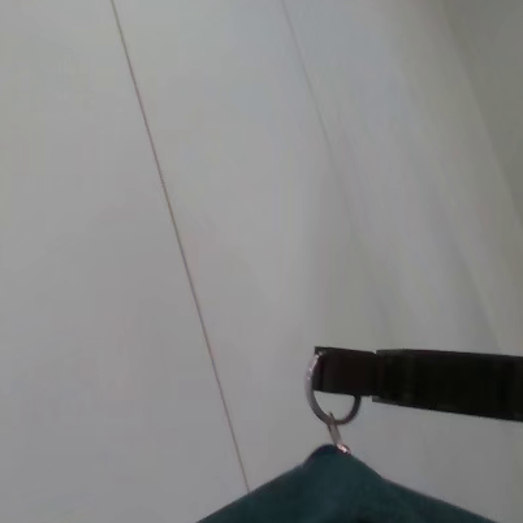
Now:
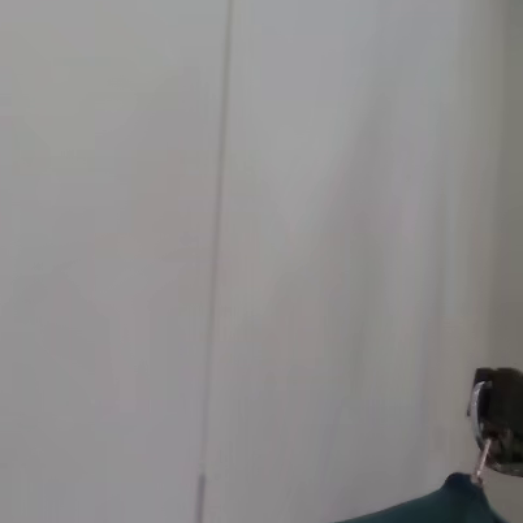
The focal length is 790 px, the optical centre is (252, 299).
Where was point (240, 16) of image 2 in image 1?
[161, 145]
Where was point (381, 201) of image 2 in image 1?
[373, 243]
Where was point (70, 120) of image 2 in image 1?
[30, 283]
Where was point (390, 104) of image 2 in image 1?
[348, 159]
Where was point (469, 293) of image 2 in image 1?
[515, 293]
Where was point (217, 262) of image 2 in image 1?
[214, 350]
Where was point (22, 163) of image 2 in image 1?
out of view
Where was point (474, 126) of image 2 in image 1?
[454, 144]
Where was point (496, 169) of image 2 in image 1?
[499, 172]
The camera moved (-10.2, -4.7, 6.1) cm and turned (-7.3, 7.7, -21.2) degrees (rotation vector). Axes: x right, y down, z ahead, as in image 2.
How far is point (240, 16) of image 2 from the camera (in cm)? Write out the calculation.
Same point in image 1: (161, 145)
Lens distortion: small
Corrected for the turn = (161, 145) rotated by (7.3, -7.7, 21.2) degrees = (133, -9)
Disparity in x = 133 - 240 = -107 px
Pixels from centre = 133 - 252 = -119 px
Depth = (focal length * move right - pixels from centre * move ahead) / disparity = (790 * (-10.2) - (-119) * 6.1) / (-107) = (-8058 - (-725.9)) / (-107) = -7332.1 / (-107) = 68.5 cm
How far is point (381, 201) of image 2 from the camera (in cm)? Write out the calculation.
Same point in image 1: (373, 243)
Lens distortion: small
Corrected for the turn = (373, 243) rotated by (7.3, -7.7, 21.2) degrees = (300, 172)
Disparity in x = 300 - 381 = -81 px
Pixels from centre = 300 - 252 = 48 px
Depth = (focal length * move right - pixels from centre * move ahead) / disparity = (790 * (-10.2) - 48 * 6.1) / (-81) = (-8058 - 292.8) / (-81) = -8350.8 / (-81) = 103.1 cm
